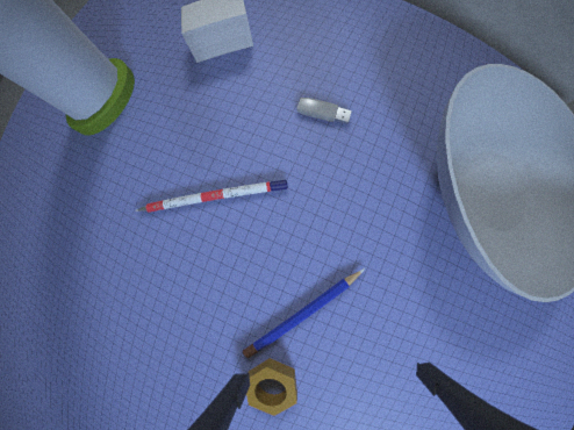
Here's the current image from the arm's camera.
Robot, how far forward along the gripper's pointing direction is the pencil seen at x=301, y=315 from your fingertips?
~3.3 inches
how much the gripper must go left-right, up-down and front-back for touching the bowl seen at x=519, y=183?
Right: 7.9 inches, up: 5.0 inches and forward: 3.8 inches
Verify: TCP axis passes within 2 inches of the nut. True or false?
False
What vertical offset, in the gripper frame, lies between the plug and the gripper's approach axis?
Up: 6.9 inches
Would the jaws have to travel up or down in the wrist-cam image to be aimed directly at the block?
Up
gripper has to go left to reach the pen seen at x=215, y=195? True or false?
True
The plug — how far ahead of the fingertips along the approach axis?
~3.5 inches
